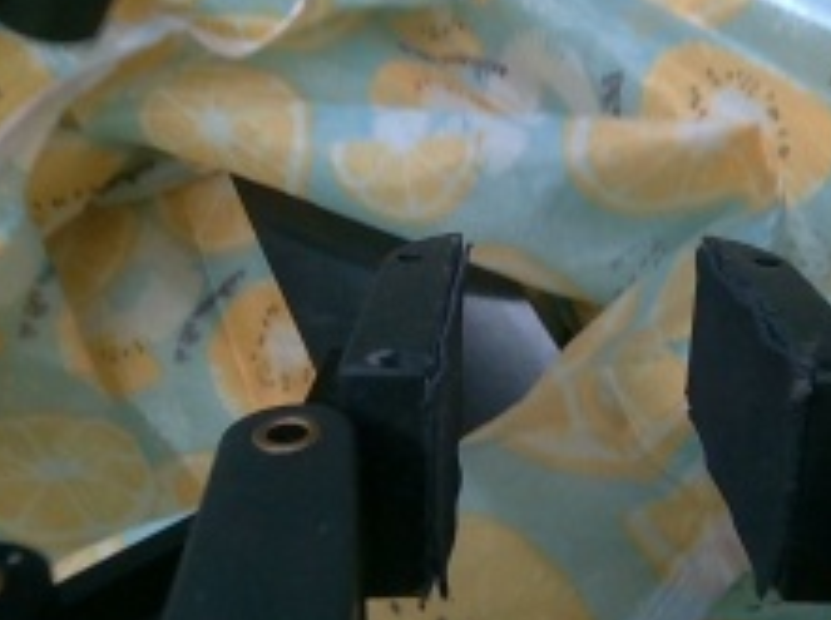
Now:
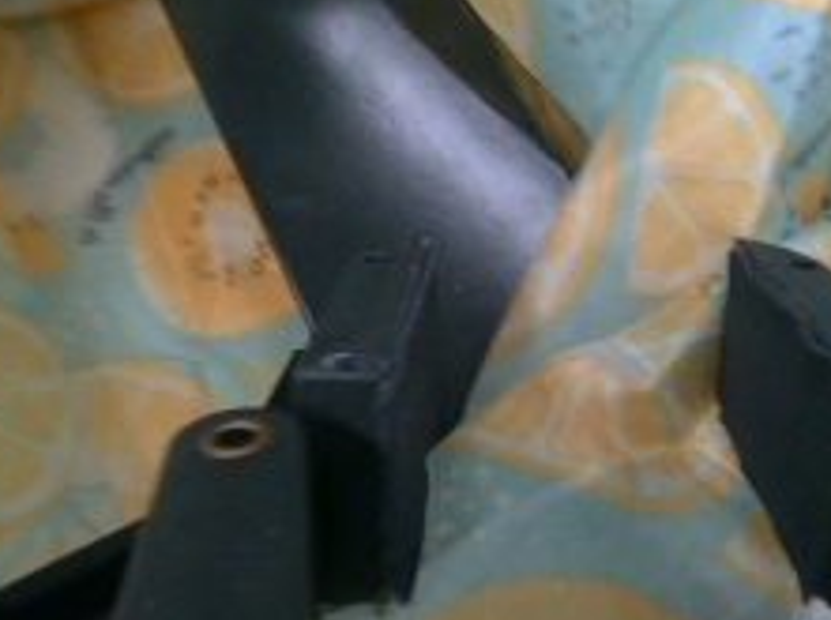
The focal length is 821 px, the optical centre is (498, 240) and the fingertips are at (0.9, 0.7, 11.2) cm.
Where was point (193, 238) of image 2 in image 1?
[258, 354]
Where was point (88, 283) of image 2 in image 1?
[179, 392]
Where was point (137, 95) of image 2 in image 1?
[216, 245]
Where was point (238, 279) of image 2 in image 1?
[293, 385]
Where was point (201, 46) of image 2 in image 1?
[260, 210]
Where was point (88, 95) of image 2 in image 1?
[181, 247]
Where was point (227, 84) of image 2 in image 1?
[279, 237]
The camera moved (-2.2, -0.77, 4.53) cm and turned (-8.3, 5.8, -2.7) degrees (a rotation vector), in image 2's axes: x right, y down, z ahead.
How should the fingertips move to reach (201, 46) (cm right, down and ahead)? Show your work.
Match in image 1: (260, 210)
Lens distortion: too large to triangulate
Depth ≈ 15.5 cm
Right of the camera = (x - centre x) * depth / focal length = (201 - 498) * 15.5 / 821 = -5.6 cm
Down from the camera = (y - centre y) * depth / focal length = (46 - 240) * 15.5 / 821 = -3.7 cm
From the fingertips = (right, down, depth) - fingertips = (-5.6, -3.7, 15.5) - (0.9, 0.7, 11.2) = (-6.5, -4.4, 4.3) cm
Between the fingers? no
